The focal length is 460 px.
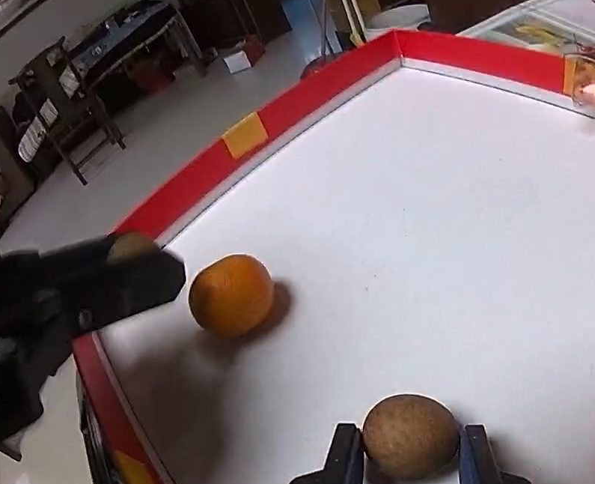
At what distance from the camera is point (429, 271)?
16.5 cm

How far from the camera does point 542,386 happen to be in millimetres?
117

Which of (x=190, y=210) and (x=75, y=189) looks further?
(x=75, y=189)

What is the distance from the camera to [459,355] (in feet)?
0.448

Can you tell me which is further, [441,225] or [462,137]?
[462,137]

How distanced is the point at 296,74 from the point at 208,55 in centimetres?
155.6

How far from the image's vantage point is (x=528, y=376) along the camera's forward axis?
12.1 cm

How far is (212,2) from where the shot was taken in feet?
11.778

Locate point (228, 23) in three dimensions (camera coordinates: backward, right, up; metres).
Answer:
(-3.634, -0.674, 1.867)

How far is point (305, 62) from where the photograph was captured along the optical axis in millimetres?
2725

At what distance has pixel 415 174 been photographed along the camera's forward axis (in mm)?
208

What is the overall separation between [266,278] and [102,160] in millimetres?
3346

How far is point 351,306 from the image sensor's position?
0.169 m

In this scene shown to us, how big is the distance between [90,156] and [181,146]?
1.284 metres

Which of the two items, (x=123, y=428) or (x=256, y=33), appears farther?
(x=256, y=33)

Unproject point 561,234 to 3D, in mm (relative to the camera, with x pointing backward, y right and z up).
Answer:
(-152, 97, 5)

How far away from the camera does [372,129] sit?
249 mm

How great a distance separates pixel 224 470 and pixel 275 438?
23mm

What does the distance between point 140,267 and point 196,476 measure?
0.250 ft

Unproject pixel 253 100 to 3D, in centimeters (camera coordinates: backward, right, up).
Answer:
(-256.6, -27.9, 80.7)

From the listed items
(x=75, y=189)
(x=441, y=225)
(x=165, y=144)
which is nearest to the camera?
(x=441, y=225)

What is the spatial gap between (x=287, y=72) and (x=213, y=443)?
9.167ft

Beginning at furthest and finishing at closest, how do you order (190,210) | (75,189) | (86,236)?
(75,189) > (86,236) > (190,210)
